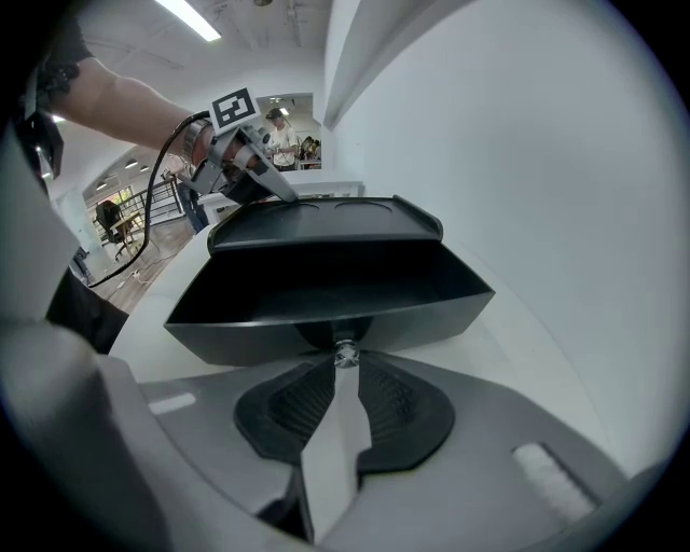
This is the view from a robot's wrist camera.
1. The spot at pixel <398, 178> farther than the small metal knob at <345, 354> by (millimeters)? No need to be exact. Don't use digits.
four hundred thirty-two millimetres
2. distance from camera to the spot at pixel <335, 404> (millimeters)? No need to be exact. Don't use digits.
one hundred one millimetres
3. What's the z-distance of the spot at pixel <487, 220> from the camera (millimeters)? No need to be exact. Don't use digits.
two hundred twenty-seven millimetres
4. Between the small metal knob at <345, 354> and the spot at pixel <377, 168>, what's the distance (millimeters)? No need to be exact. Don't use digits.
eight hundred forty-three millimetres
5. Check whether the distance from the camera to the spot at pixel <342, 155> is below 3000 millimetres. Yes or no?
yes
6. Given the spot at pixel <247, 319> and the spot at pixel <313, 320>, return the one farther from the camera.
the spot at pixel <247, 319>
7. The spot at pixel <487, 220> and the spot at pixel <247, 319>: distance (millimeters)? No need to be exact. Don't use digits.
three hundred eighty-eight millimetres
